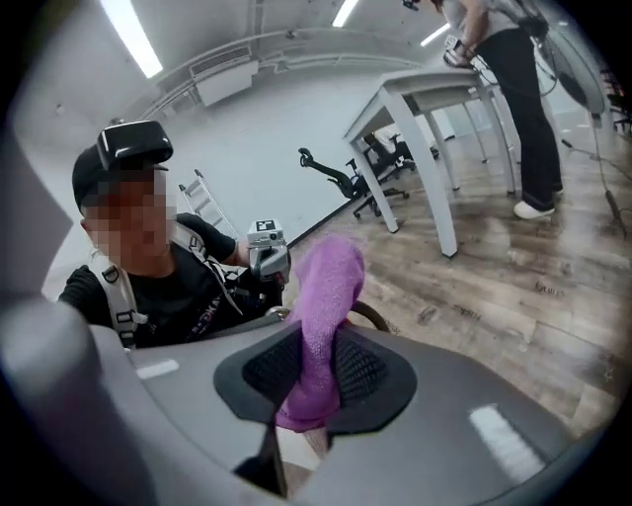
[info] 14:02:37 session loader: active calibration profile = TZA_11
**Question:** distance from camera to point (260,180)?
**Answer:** 2.14 m.

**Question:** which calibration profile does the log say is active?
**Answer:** the active calibration profile is TZA_11.

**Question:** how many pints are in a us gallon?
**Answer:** 8 pints

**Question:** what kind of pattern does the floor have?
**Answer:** the floor has a wood plank look with visible grain and some darker markings.

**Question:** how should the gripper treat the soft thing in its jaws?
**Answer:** grip it lightly but firmly, without snagging it

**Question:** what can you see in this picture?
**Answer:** there's a gripper holding something, a person in a cap with a headset on it, another person standing, a pale table, office chairs, a ladder and a wood-look floor.

